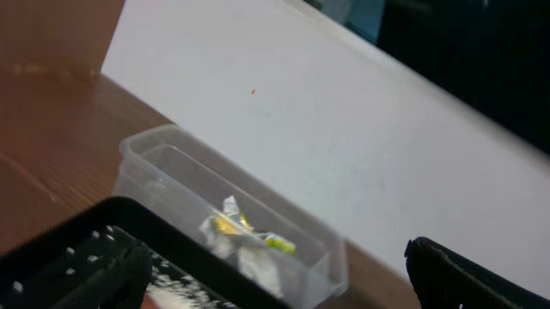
Input: How far from the camera would you say pixel (281, 165) is? (Unit: inches)
Output: I'd say 25.4 inches.
Input: Is pixel (395, 202) farther from the camera than pixel (205, 156), or is it the other way around?
Output: Probably pixel (395, 202).
Input: Quick one: pixel (302, 288) nearer the lens than pixel (476, 68)? (yes/no)
Output: Yes.
Input: I need the actual distance from pixel (281, 165) to pixel (395, 202), not the on-screen one. (Unit: inches)
Output: Roughly 10.5 inches in a straight line.
Input: Tell me how far it is between pixel (302, 288) and pixel (333, 185). (Unit: inches)
Output: About 13.1 inches.
Input: How far is pixel (333, 185) from me, looking through this camera? (Unit: inches)
Output: Around 24.9 inches.
Input: what depth is pixel (168, 31) at
(Unit: inches)
Output: The depth is 24.5 inches.
